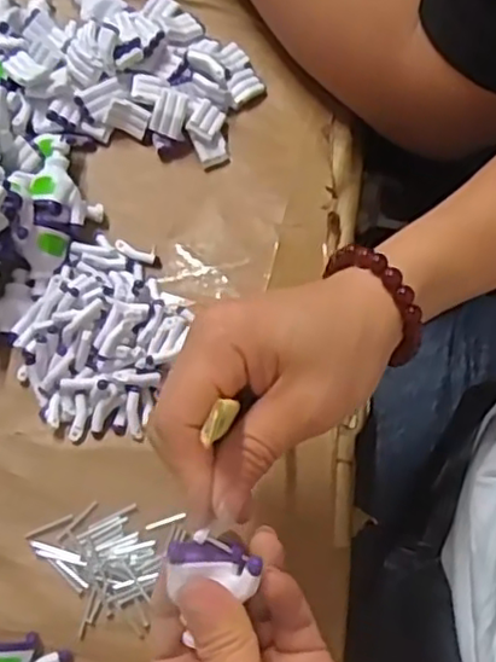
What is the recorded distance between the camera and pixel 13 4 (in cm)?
46.4

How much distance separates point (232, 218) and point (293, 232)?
3.6 cm

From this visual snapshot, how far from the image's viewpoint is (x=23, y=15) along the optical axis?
454 mm

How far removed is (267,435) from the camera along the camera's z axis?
26.2 centimetres

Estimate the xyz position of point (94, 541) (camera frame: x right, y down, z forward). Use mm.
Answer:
(-74, 102, 362)

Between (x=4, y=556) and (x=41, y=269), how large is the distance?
0.146 meters

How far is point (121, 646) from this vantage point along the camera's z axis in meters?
0.349

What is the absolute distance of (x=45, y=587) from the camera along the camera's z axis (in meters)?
0.355

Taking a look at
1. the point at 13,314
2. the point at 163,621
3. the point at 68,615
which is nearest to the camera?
the point at 163,621

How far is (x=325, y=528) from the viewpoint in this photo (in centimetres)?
36.7

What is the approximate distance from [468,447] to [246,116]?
23.2 centimetres

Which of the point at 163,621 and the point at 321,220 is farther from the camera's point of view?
the point at 321,220

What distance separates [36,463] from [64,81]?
21.3cm

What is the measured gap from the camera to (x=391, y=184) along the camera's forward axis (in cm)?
60.0

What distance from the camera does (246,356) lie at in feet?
0.844

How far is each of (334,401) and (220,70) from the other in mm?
255

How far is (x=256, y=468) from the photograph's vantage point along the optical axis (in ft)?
0.862

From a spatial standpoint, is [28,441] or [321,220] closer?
[28,441]

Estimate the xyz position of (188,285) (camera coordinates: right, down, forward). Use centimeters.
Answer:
(-3.2, -2.4, 40.9)

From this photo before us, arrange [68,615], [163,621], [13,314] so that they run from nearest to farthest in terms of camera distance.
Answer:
[163,621] → [68,615] → [13,314]

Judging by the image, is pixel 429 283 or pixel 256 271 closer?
pixel 429 283

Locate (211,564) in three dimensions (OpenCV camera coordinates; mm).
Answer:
(-13, 83, 264)

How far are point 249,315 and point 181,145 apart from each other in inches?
8.09
